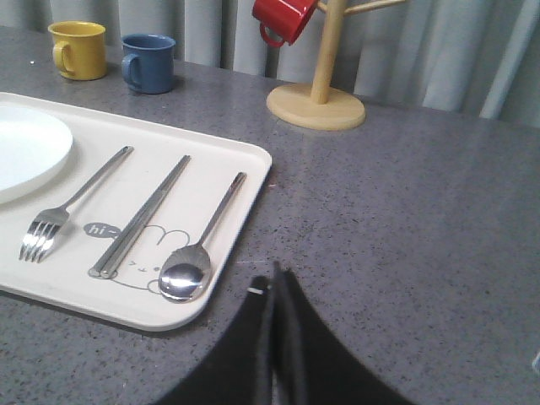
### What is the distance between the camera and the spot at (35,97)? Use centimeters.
About 55.0 cm.

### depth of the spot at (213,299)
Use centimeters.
About 30.9 cm.

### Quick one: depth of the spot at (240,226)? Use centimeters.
About 35.9 cm.

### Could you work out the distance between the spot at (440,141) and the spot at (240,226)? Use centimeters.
About 36.1 cm.

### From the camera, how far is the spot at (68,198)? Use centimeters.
About 38.6 cm.

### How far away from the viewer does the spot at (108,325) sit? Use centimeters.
About 28.1 cm.

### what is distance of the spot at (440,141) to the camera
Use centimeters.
About 58.2 cm.

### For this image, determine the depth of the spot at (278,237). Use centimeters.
About 37.4 cm.

